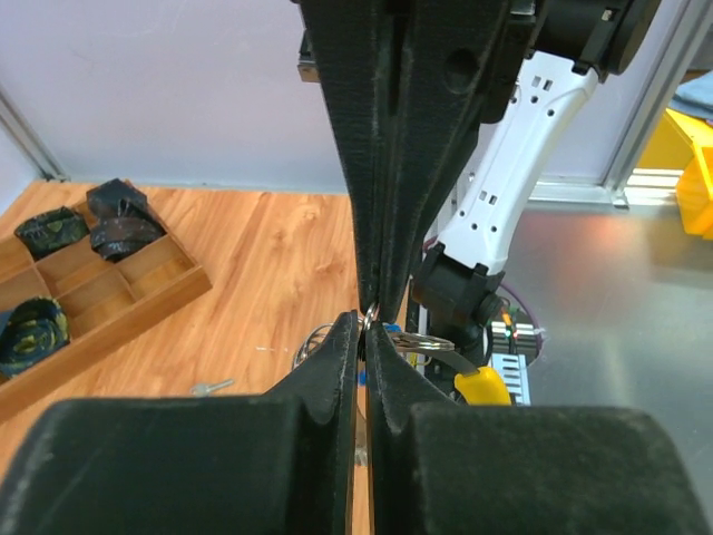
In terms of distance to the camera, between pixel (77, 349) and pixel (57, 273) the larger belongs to pixel (57, 273).
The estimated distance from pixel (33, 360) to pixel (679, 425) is 0.73 m.
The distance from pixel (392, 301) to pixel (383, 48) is 0.07 m.
